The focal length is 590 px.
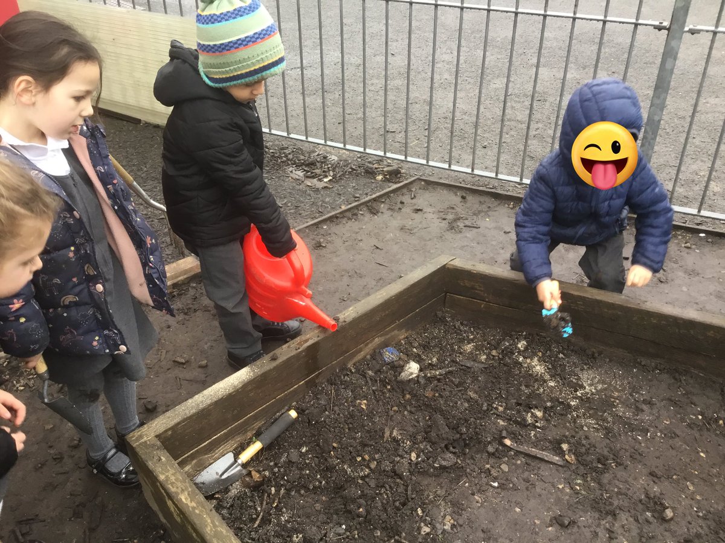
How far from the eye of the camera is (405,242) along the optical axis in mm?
3699

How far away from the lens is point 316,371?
2.18m

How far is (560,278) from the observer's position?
3.32 metres

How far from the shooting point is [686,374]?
7.42 ft

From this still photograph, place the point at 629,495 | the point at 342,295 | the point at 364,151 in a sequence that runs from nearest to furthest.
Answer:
the point at 629,495
the point at 342,295
the point at 364,151

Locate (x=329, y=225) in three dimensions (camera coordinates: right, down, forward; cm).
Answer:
(-22, -30, 389)

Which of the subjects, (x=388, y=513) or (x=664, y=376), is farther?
(x=664, y=376)

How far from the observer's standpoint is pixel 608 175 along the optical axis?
191cm

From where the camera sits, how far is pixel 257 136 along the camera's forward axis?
87.4 inches

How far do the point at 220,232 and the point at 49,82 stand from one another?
88cm

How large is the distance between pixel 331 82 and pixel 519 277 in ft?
15.5

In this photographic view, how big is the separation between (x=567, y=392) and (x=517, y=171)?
271 cm

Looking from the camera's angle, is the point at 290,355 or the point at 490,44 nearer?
the point at 290,355

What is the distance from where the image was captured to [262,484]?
192 centimetres

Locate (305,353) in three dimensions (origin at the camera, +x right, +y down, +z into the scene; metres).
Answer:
(-0.20, 0.29, 2.08)

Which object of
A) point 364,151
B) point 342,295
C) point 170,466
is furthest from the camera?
point 364,151

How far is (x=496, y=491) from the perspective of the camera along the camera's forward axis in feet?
6.31

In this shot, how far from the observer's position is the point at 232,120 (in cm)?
207

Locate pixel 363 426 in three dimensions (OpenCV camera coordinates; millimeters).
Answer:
(3, 552, 2100)

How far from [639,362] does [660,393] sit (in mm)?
147

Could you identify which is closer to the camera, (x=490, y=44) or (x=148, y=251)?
(x=148, y=251)

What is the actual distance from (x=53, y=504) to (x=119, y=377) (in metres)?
0.54

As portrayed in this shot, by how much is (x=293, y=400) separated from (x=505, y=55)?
6363 millimetres
